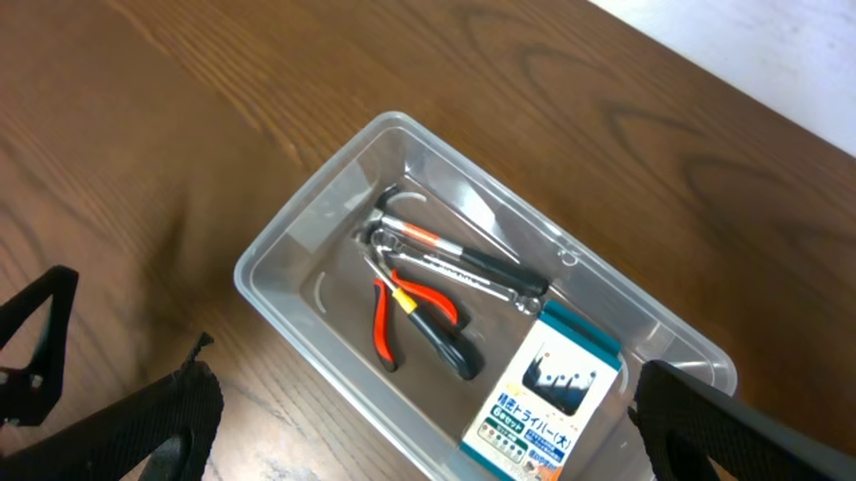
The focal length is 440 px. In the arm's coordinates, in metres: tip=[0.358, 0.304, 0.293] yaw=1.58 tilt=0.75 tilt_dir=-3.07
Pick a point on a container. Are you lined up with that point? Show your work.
Container: at (314, 187)
Where the gripper would land if lowered vertically: (445, 385)
Offset right in the image ≈ -0.091 m
Offset up in the image ≈ 0.136 m
Image right, in the arm's axes = (cos(yaw), sin(yaw)) = (cos(1.58), sin(1.58)) = (-0.009, 1.000)
Image up, in the arm's axes = (-sin(yaw), cos(yaw)) = (-1.000, -0.009)
Move = offset right × image right + offset up × image up = -0.091 × (-0.009, 1.000) + 0.136 × (-1.000, -0.009) = (-0.135, -0.092) m
Target = tip + move = (0.358, 0.304) + (-0.135, -0.092) = (0.223, 0.212) m
Distance to move = √((-0.135)² + (-0.092)²) = 0.163 m
Lined up (within 0.02 m)? 0.163 ≥ 0.02, so no
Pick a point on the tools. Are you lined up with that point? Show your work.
Tools: at (417, 318)
Where the gripper would land if lowered vertically: (445, 385)
Offset right in the image ≈ -0.023 m
Offset up in the image ≈ 0.057 m
Image right, in the arm's axes = (cos(yaw), sin(yaw)) = (cos(1.58), sin(1.58)) = (-0.009, 1.000)
Image up, in the arm's axes = (-sin(yaw), cos(yaw)) = (-1.000, -0.009)
Move = offset right × image right + offset up × image up = -0.023 × (-0.009, 1.000) + 0.057 × (-1.000, -0.009) = (-0.057, -0.024) m
Target = tip + move = (0.358, 0.304) + (-0.057, -0.024) = (0.301, 0.280) m
Distance to move = √((-0.057)² + (-0.024)²) = 0.062 m
Lined up (within 0.02 m)? 0.062 ≥ 0.02, so no
